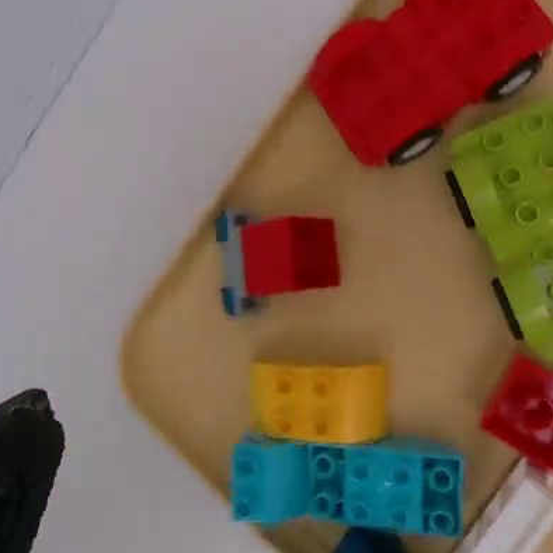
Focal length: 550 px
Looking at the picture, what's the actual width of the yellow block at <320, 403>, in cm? The real-world width of the yellow block at <320, 403> is close to 3.3 cm.
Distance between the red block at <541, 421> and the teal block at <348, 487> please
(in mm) The vector from the red block at <541, 421> to the teal block at <348, 487> has a length of 85 mm.
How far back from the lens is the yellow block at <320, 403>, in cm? The camera sees the yellow block at <320, 403> at a depth of 23.9 cm.
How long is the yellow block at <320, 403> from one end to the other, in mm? The estimate for the length of the yellow block at <320, 403> is 63 mm.
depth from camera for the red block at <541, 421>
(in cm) The estimated depth of the red block at <541, 421> from the camera is 20.9 cm.
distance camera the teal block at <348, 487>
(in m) The teal block at <348, 487> is at a depth of 0.234 m.
